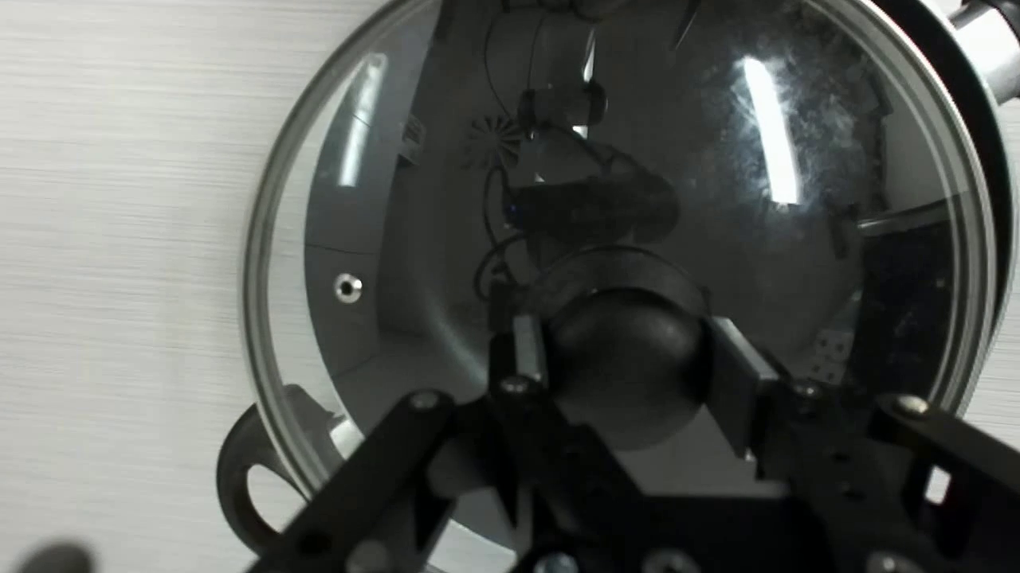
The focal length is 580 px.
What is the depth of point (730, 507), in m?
0.095
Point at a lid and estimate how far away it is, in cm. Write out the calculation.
Location: (723, 152)
Opposite edges: (244, 261), (978, 164)
Apparent size = √((978 − 244)² + (261 − 164)²) = 740 px
Physical size ≈ 24.1 cm
Distance from the camera = focal length × physical size ÷ apparent size = 580 × 24.1 ÷ 740 = 18.9 cm
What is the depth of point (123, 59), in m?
0.303
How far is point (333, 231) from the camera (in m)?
0.204
